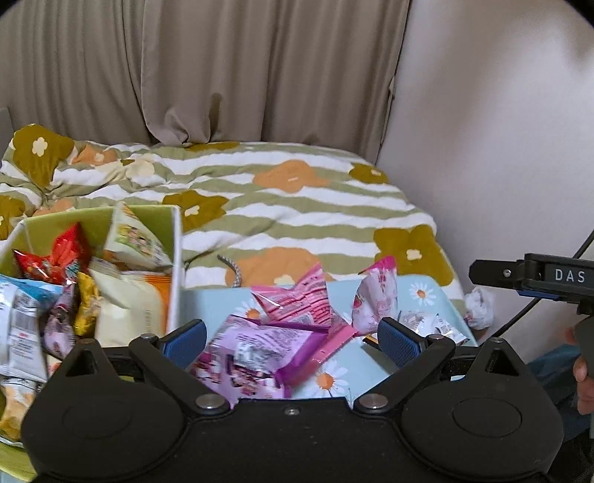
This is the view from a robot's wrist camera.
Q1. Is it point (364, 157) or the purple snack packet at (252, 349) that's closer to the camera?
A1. It's the purple snack packet at (252, 349).

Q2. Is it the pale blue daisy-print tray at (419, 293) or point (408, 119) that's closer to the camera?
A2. It's the pale blue daisy-print tray at (419, 293).

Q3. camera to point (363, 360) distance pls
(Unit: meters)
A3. Point (363, 360) sits about 0.33 m away.

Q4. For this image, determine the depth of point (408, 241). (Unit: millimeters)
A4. 822 mm from the camera.

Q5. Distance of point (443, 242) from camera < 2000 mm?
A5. yep

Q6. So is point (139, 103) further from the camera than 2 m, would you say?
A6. nope

